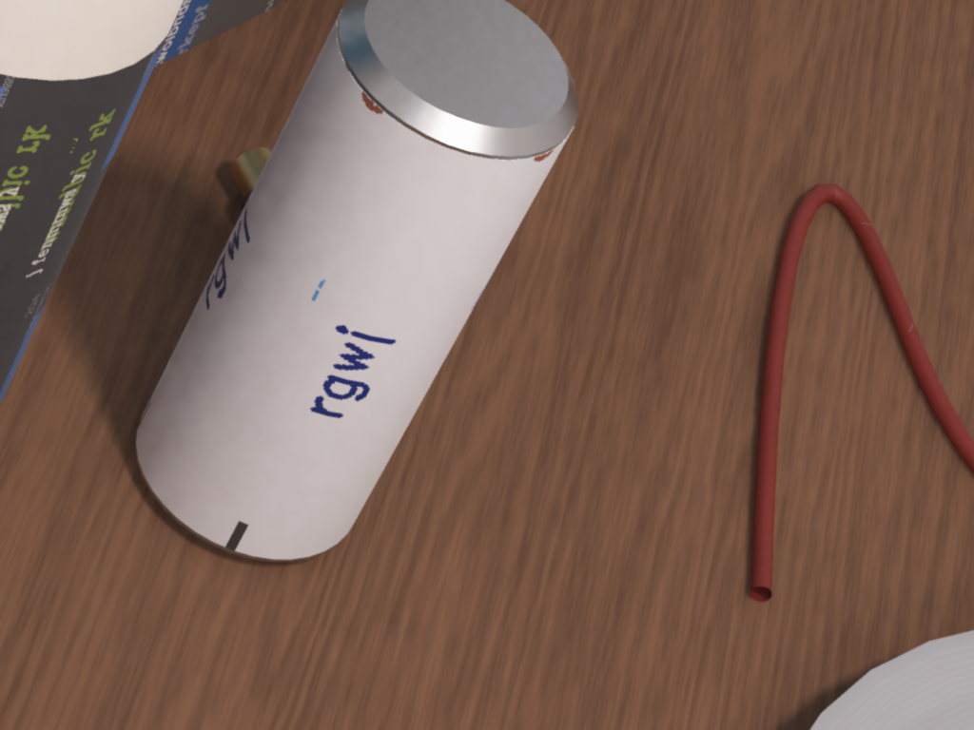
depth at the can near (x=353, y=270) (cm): 81.4
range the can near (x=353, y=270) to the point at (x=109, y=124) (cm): 8.4
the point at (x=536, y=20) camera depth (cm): 106.1
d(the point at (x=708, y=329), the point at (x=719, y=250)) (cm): 3.2
